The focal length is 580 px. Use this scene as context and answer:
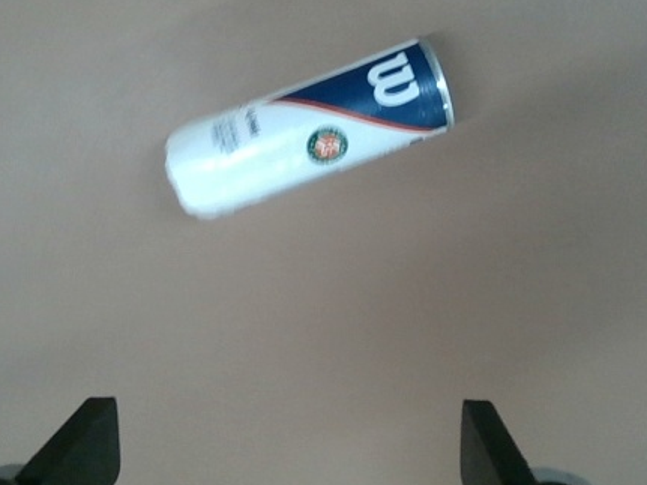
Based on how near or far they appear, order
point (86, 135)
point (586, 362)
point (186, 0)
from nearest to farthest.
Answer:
1. point (186, 0)
2. point (86, 135)
3. point (586, 362)

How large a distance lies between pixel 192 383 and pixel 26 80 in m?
0.30

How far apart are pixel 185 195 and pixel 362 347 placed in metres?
0.22

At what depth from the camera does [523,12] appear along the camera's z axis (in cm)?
45.5

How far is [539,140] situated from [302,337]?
0.27 meters

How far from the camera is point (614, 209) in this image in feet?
1.65

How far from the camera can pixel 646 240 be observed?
51.2 cm

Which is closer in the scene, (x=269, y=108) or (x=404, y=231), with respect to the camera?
(x=269, y=108)

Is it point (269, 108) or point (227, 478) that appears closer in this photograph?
point (269, 108)

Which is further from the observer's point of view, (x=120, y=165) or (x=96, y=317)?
(x=96, y=317)

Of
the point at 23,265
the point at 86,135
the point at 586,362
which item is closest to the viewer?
the point at 86,135

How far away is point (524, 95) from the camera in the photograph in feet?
1.56

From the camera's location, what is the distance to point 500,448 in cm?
12.6

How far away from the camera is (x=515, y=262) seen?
517 mm

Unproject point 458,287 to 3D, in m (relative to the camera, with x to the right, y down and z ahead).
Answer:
(0.121, 0.040, 0.523)

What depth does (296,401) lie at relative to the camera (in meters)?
0.56

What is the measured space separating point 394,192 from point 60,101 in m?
0.29

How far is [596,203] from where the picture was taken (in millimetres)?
502

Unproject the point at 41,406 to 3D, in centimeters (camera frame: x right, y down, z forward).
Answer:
(-26.5, 15.3, 55.3)

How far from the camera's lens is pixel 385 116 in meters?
0.41

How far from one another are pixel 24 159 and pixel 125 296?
0.472ft

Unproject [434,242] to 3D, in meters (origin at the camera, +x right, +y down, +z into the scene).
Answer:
(0.097, 0.000, 0.511)

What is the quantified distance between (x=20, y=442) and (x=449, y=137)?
491 mm
